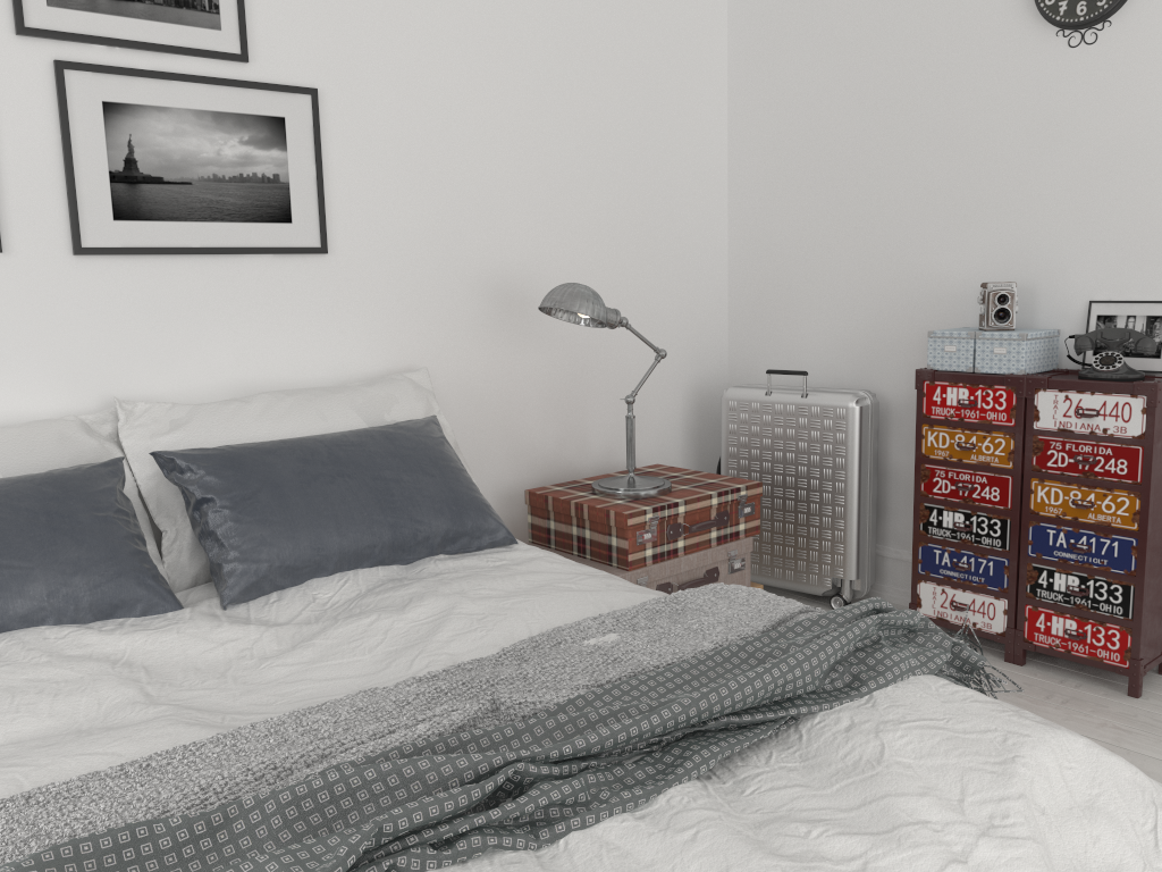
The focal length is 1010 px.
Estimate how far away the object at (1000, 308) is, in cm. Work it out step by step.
Opposite edges: (997, 281), (997, 330)
Real size ≈ 15.7 cm
Size in the image = 330 − 281 = 49 px
Distance = focal length × real size / size in the image = 1010 × 15.7 / 49 = 323.6 cm
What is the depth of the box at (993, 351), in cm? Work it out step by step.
Opposite edges: (927, 350), (1059, 351)
Real size ≈ 43.3 cm
Size in the image = √((1059 − 927)² + (351 − 350)²) = 132 px
Distance = focal length × real size / size in the image = 1010 × 43.3 / 132 = 331.3 cm
